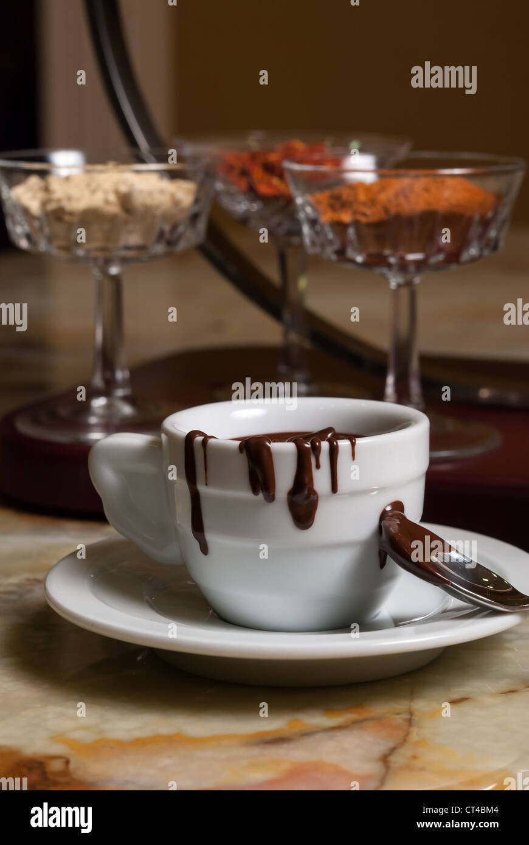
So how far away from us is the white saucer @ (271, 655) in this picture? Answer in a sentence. The z-distance from the camera to the white saucer @ (271, 655) is 414 millimetres.
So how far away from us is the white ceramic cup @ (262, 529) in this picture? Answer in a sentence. The z-distance from the camera to the white ceramic cup @ (262, 529) is 439 millimetres.
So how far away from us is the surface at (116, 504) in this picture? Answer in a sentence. The z-distance from the camera to the surface at (116, 504) is 475 millimetres.
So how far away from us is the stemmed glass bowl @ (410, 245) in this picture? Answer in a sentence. The z-distance from the camera to the stemmed glass bowl @ (410, 245) is 608 millimetres.
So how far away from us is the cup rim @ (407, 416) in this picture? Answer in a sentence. The z-distance from the camera to the cup rim @ (407, 416) is 464 millimetres.
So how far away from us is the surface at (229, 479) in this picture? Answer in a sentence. The z-distance from the camera to the surface at (229, 479) is 439 millimetres.
